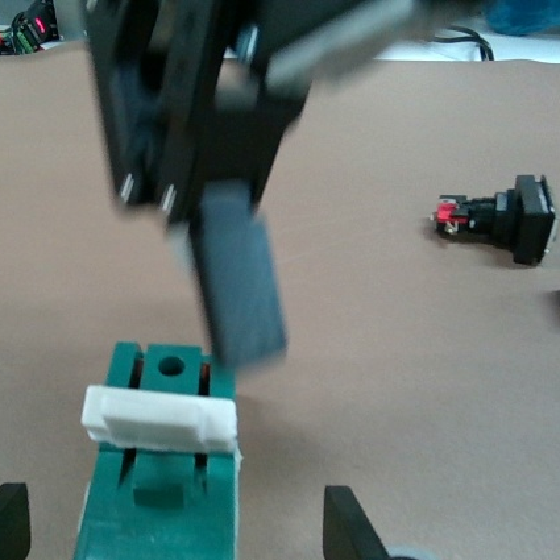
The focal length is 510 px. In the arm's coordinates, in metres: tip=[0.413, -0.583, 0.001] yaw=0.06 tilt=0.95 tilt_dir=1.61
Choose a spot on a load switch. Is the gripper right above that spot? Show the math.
Load switch: pixel (158, 542)
Going straight down, the gripper lands at: (176, 514)
Offset right in the picture ≈ -0.004 m
Offset up in the picture ≈ -0.018 m
Picture right, in the arm's axes = (cos(yaw), sin(yaw)) = (cos(0.06), sin(0.06)) = (0.998, 0.060)
Picture up, in the arm's axes = (-sin(yaw), cos(yaw)) = (-0.060, 0.998)
Move = offset right × picture right + offset up × picture up = -0.004 × (0.998, 0.060) + (-0.018) × (-0.060, 0.998) = (-0.003, -0.018) m
Goal = tip + move = (0.413, -0.583) + (-0.003, -0.018) = (0.410, -0.601) m
Length of the move = √((-0.003)² + (-0.018)²) = 0.018 m
Lined up (within 0.02 m)? 0.018 < 0.02, so yes
